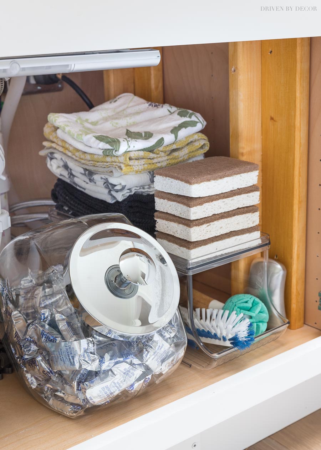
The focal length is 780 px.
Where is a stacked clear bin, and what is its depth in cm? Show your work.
Position in the image: (213, 261)
Endpoints: (217, 365), (232, 248)
Apparent span = sqrt((232 - 217)^2 + (365 - 248)^2) = 118 px
Actual span: about 13.9 cm
Distance = focal length * actual span / apparent span = 780 * 13.9 / 118 = 91.9 cm
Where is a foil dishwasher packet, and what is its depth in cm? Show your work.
Position in the image: (110, 384)
Endpoints: (85, 397), (139, 368)
Apparent span = sqrt((139 - 85)^2 + (397 - 368)^2) = 61 px
Actual span: about 6.1 cm
Distance = focal length * actual span / apparent span = 780 * 6.1 / 61 = 78.0 cm
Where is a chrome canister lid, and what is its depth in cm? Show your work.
Position in the image: (123, 279)
Endpoints: (81, 234), (165, 324)
Apparent span = sqrt((165 - 81)^2 + (324 - 234)^2) = 123 px
Actual span: about 12.7 cm
Distance = focal length * actual span / apparent span = 780 * 12.7 / 123 = 80.5 cm
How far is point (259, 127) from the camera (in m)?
0.964
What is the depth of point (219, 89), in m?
1.032
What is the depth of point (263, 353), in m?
0.931
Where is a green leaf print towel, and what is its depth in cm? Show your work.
Position in the image: (126, 126)
Endpoints: (57, 130), (204, 122)
Apparent span = sqrt((204 - 57)^2 + (130 - 122)^2) = 147 px
Actual span: about 18.8 cm
Distance = focal length * actual span / apparent span = 780 * 18.8 / 147 = 99.8 cm
